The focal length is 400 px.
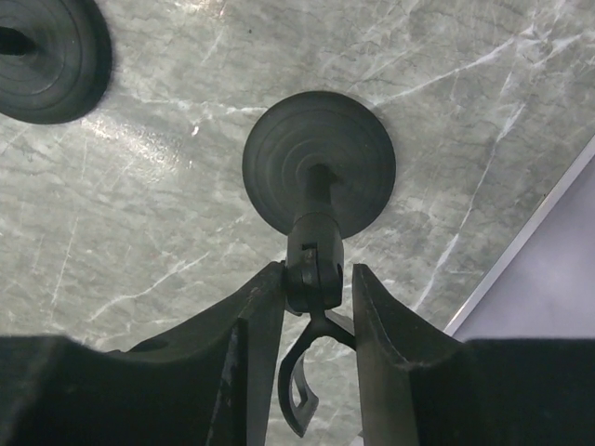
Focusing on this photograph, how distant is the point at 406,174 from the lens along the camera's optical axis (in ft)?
1.011

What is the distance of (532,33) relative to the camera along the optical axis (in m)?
0.269

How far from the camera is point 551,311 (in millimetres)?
292

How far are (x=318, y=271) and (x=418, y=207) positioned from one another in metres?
0.196

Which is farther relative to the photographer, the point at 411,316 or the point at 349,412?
the point at 349,412

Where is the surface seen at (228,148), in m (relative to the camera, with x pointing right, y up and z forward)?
(-0.052, 0.057, 0.314)

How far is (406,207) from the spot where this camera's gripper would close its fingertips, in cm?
18.8

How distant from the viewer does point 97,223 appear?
34.3cm

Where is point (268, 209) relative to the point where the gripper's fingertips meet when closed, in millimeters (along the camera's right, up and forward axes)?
(-29, 28, 165)

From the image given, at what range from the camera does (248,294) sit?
11.0cm

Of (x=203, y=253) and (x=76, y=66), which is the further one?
(x=203, y=253)

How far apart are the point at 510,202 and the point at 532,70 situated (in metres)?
0.099

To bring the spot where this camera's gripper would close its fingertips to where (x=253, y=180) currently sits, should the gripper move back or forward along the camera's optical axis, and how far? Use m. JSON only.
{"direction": "forward", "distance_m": 0.159}

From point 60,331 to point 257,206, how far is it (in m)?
0.223

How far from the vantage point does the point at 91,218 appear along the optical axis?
0.342m

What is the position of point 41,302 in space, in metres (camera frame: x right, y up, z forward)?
(-0.225, -0.070, 0.373)

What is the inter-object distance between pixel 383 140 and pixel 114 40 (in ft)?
0.671

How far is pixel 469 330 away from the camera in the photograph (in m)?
0.336

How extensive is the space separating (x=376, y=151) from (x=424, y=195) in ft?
0.186

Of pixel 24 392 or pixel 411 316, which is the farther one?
pixel 411 316

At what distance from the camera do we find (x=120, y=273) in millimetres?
357

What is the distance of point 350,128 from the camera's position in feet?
0.941

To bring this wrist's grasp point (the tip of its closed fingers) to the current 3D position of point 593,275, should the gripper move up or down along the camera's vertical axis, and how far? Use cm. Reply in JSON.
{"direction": "down", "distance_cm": 2.1}

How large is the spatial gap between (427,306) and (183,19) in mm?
294

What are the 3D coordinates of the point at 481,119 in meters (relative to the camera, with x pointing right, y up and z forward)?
(0.137, 0.078, 0.290)

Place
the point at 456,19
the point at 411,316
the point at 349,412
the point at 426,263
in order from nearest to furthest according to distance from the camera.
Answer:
the point at 411,316, the point at 456,19, the point at 426,263, the point at 349,412

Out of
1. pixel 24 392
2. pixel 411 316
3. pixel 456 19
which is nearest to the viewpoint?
pixel 24 392
